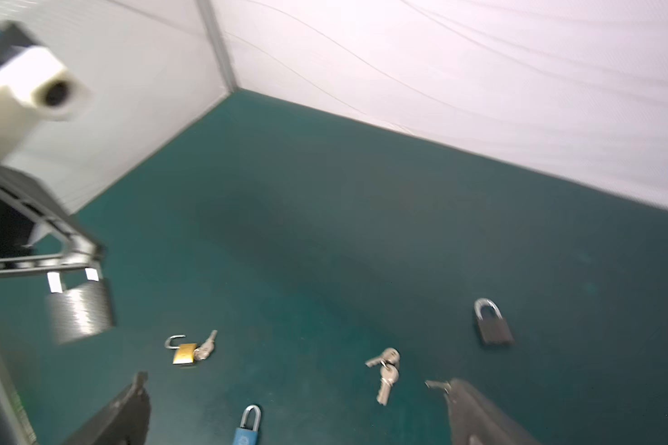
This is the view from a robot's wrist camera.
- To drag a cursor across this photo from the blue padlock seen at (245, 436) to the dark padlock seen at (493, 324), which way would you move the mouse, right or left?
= right
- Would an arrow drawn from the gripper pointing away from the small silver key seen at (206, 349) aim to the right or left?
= right
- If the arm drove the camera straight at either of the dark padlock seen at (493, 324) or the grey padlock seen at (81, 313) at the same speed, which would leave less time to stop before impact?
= the grey padlock
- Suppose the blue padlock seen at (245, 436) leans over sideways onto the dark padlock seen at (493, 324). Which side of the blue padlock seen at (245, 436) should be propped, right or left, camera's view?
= right
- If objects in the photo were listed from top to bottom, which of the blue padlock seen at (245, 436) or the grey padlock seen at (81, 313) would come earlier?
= the grey padlock
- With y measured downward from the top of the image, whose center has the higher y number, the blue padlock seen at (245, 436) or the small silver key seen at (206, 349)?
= the blue padlock
